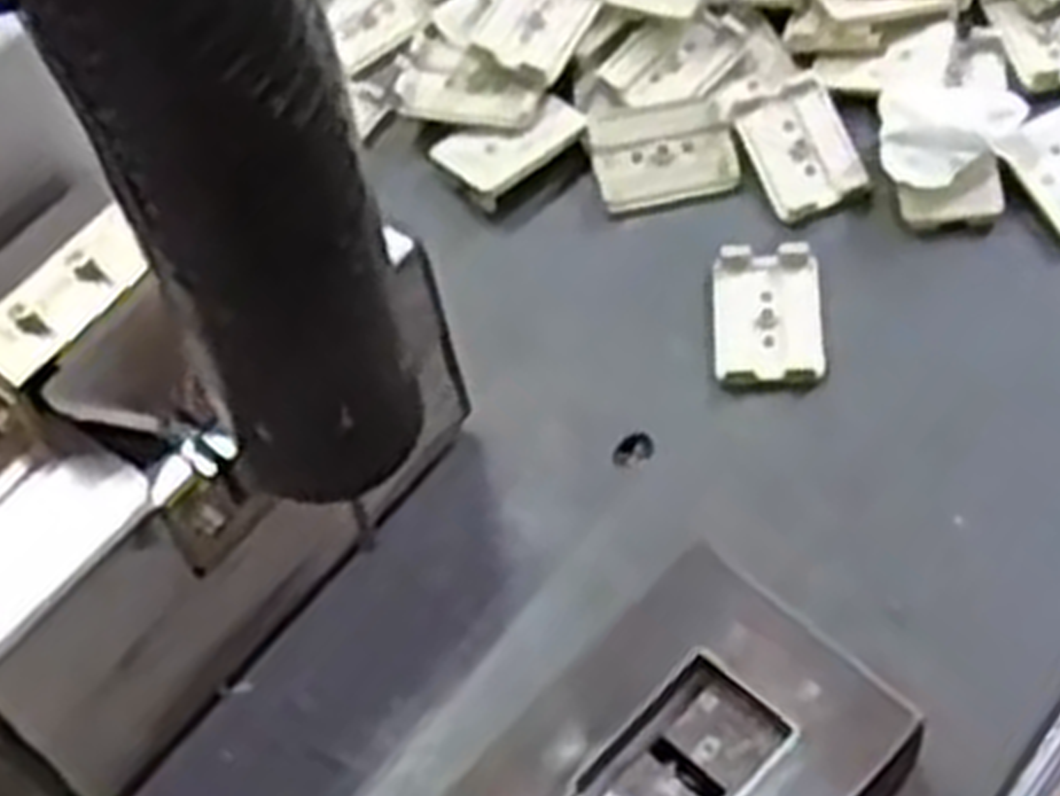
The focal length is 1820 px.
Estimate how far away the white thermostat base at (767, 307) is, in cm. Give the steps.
Opposite edges: (782, 243), (782, 389)
Real size ≈ 3.8 cm
Apparent size = 389 - 243 = 146 px
Distance from the camera = focal length * real size / apparent size = 1820 * 3.8 / 146 = 47.4 cm
